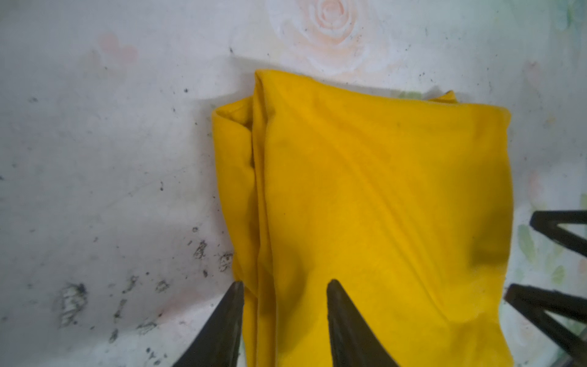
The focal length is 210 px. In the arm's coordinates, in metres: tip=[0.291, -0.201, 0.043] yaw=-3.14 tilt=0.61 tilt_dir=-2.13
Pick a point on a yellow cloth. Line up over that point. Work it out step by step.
Yellow cloth: pixel (365, 186)
Where the gripper would land: (278, 288)
Offset right in the picture ≈ 0.060 m
Offset up in the picture ≈ 0.047 m
Picture right, in the arm's axes = (cos(yaw), sin(yaw)) = (cos(-3.14), sin(-3.14)) = (-1.000, -0.002)
Picture up, in the arm's axes = (-sin(yaw), cos(yaw)) = (0.002, -1.000)
Move = offset right × picture right + offset up × picture up = 0.060 × (-1.000, -0.002) + 0.047 × (0.002, -1.000) = (-0.060, -0.047) m
Goal = tip + move = (0.291, -0.201) + (-0.060, -0.047) = (0.231, -0.248) m
Length of the move = √((-0.060)² + (-0.047)²) = 0.076 m
Lined up before the move (within 0.02 m)? 0.076 ≥ 0.02, so no
